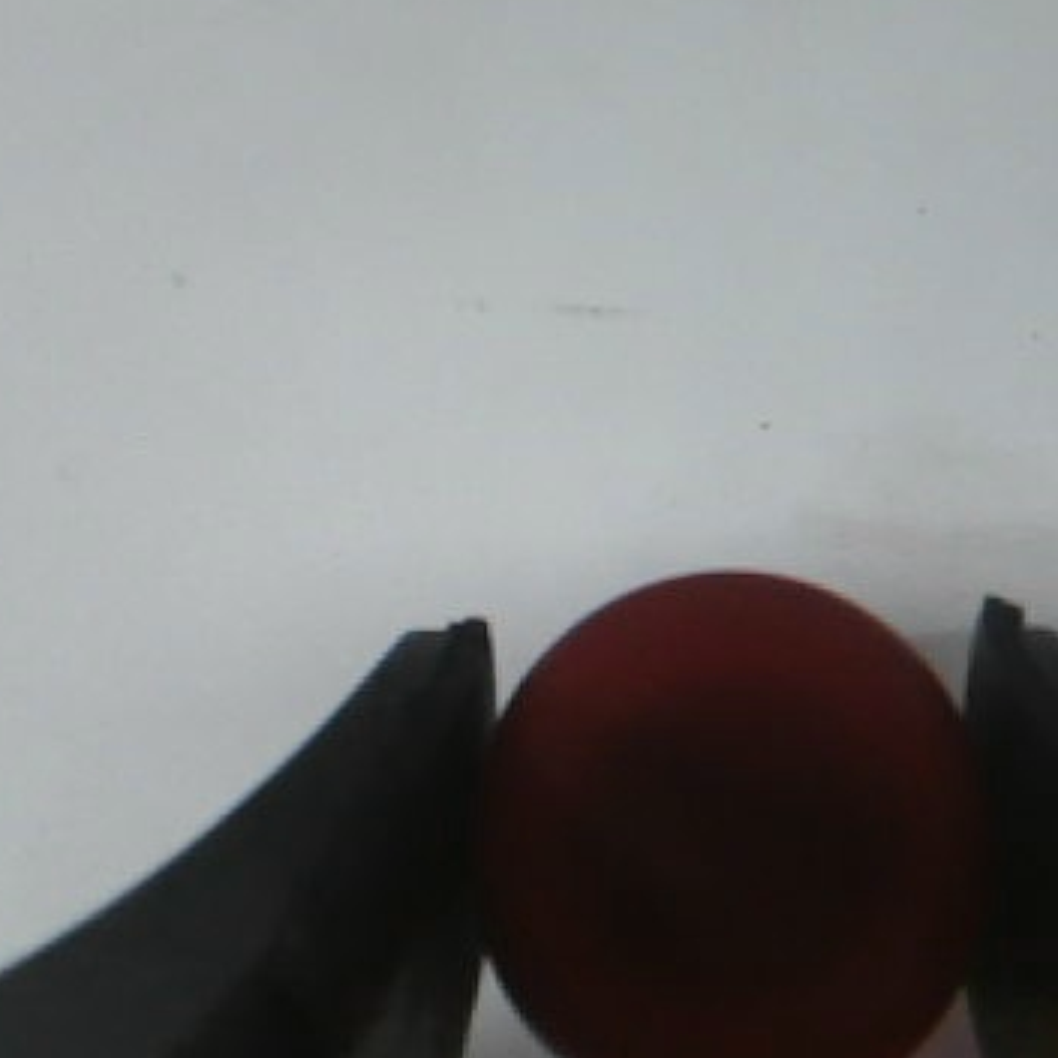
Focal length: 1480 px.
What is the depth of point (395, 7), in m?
0.19
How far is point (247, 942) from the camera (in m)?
0.07
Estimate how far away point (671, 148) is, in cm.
18.9
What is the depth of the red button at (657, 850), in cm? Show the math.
Real size ≈ 3.3 cm
Edges: (479, 850), (981, 850)
Size in pixels = 981 − 479 = 502 px
Distance from the camera = focal length × real size / size in pixels = 1480 × 3.3 / 502 = 9.7 cm
